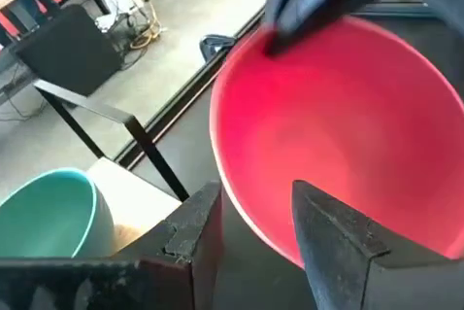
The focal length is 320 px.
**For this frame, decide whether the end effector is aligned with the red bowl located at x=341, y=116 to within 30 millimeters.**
no

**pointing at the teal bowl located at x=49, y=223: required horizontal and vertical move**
209 millimeters to the left / 151 millimeters down

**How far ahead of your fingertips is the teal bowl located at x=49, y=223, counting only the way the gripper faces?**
196 millimeters

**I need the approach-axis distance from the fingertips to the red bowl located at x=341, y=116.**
120 millimeters

